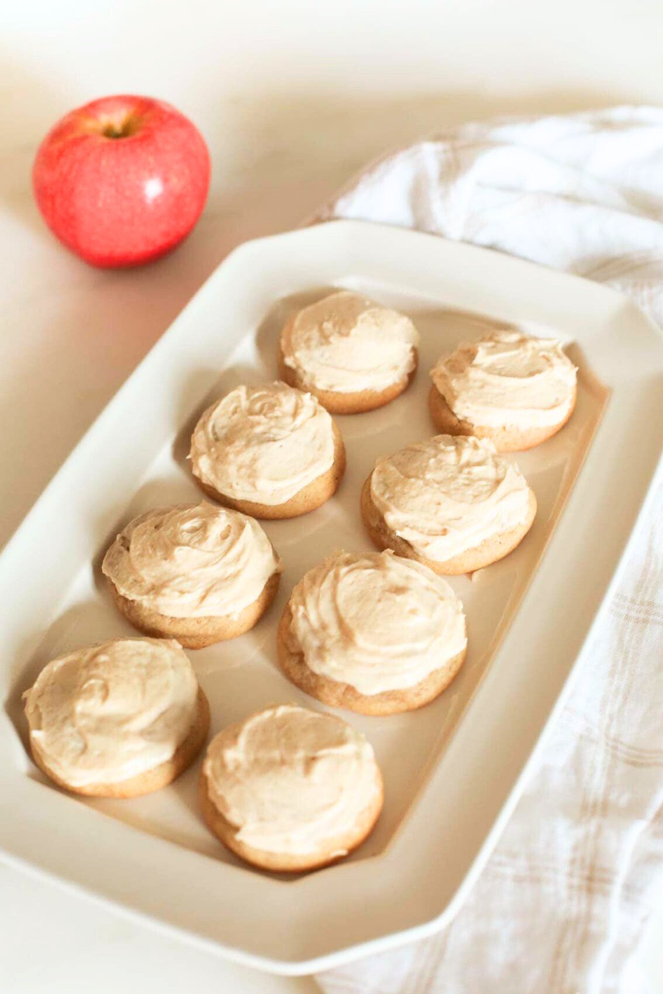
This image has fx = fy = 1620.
Say the depth of the cookie with swirled frosting @ column 373, row 633. [mm] Just the number.
562
Find the depth of the point at column 386, row 747. [mm] Just the number.
567
how far away is the red apple from the camera in this shot
[mm] Just the number.
686
